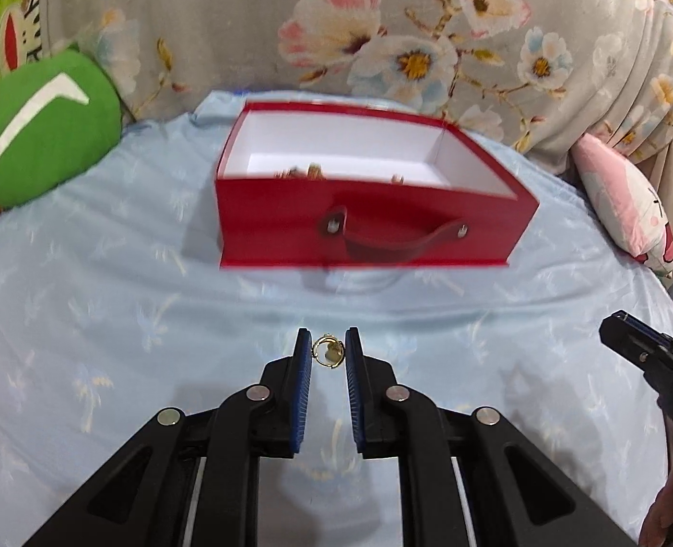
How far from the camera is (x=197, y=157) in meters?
0.381

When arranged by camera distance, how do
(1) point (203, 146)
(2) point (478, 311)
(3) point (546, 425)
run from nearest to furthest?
1. (3) point (546, 425)
2. (2) point (478, 311)
3. (1) point (203, 146)

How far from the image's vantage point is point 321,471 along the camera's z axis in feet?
0.489

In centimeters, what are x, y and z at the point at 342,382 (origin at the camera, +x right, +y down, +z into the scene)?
(0.4, 7.6, 19.5)

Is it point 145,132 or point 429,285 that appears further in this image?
point 145,132

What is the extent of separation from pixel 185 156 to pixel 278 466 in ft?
1.374

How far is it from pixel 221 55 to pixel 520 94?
628 millimetres

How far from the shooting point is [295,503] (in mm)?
132

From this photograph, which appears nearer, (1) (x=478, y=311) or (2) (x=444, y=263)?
(1) (x=478, y=311)

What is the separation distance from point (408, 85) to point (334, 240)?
43.8cm

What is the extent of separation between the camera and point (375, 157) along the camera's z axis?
0.456m

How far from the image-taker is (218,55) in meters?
0.393

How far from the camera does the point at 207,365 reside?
0.186m

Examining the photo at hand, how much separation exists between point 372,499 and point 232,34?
0.629 m

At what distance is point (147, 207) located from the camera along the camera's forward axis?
0.303 metres

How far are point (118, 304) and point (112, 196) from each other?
207 mm

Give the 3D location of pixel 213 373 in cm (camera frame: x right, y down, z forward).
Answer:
(-8.4, 7.0, 18.3)

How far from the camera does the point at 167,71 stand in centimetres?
38.7

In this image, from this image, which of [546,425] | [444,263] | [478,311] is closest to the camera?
[546,425]

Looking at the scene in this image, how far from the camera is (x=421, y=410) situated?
2.74 inches

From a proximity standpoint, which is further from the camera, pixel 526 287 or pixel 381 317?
pixel 526 287

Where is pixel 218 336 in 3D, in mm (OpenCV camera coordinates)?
(-86, 47, 203)

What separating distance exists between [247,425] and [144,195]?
36.8 centimetres
